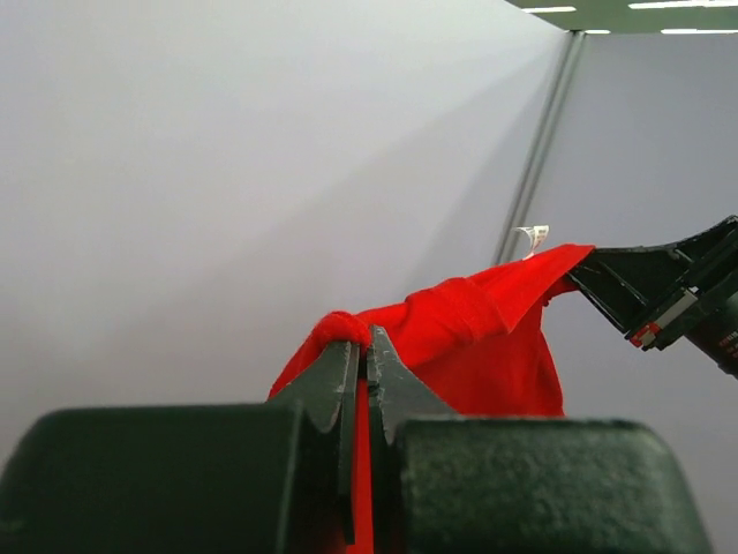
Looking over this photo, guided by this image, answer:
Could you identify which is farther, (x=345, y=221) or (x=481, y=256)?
(x=481, y=256)

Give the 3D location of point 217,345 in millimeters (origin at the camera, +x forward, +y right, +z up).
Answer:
(709, -242, -102)

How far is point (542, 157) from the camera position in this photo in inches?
37.45

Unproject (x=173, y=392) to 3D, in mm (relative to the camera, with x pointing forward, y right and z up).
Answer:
(697, -308, -174)

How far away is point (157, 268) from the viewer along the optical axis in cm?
61.0

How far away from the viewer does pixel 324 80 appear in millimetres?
646

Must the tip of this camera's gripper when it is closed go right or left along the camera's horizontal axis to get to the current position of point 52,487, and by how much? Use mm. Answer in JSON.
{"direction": "left", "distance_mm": 20}

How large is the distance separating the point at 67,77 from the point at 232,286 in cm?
32.8

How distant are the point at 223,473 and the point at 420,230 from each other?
0.84 metres

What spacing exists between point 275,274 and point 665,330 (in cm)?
54.9

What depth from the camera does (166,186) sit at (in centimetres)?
57.9

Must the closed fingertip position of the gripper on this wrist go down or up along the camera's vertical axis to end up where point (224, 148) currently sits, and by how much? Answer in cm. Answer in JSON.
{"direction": "up", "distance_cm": 19.8}

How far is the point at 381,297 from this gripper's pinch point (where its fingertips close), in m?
0.72

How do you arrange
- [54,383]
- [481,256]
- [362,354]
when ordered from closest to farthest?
[362,354]
[54,383]
[481,256]

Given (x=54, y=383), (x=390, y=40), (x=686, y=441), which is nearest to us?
(x=54, y=383)

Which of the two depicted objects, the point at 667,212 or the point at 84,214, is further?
the point at 667,212

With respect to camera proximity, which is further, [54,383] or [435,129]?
[435,129]

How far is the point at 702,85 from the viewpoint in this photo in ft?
2.42

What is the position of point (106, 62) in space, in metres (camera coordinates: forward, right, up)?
(0.497, -0.295, 0.244)

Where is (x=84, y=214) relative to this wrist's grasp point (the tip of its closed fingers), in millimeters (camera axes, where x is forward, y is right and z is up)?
(388, -343, 100)

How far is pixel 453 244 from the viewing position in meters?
0.92

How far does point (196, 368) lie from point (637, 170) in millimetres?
839

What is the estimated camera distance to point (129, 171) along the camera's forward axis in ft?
1.80

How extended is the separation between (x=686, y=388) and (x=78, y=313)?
92.5 centimetres

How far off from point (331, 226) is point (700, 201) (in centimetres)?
61.1

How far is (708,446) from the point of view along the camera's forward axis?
711 mm

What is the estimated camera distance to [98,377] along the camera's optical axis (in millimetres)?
622
